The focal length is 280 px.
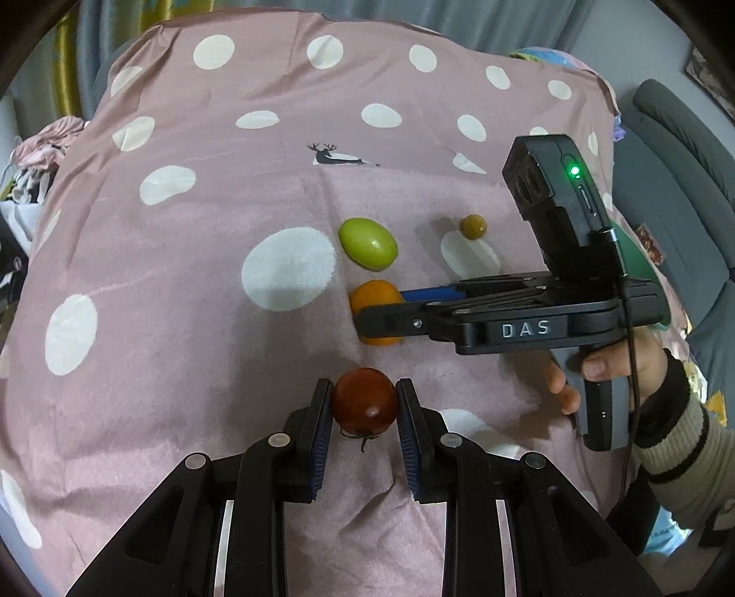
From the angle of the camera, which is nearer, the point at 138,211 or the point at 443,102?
the point at 138,211

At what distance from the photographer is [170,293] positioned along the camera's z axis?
17.4 centimetres

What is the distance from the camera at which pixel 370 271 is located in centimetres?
22.9

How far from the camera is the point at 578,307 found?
92 mm

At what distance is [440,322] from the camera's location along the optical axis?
0.13m

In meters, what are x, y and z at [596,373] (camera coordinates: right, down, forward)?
(0.131, 0.034, 0.119)

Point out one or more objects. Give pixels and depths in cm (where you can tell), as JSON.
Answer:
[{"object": "pink dotted cloth", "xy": [184, 322], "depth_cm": 16.6}, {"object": "green oval fruit", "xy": [368, 242], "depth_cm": 21.1}, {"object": "dark red tomato", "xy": [365, 398], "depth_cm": 10.6}, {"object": "grey chair", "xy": [680, 152]}, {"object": "small brown round fruit", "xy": [473, 226], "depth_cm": 27.4}]

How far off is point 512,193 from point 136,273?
0.980ft

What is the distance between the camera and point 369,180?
26.0cm

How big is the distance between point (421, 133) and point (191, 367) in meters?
0.46

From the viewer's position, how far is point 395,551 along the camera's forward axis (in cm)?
11.1

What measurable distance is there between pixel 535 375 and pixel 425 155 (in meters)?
0.33

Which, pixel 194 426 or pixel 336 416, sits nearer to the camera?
pixel 336 416

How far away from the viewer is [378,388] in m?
0.11

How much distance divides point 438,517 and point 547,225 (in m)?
0.17

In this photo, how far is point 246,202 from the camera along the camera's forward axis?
0.23 meters

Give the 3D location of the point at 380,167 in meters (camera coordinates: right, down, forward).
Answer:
(0.016, -0.153, 0.269)

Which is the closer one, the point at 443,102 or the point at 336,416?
the point at 336,416
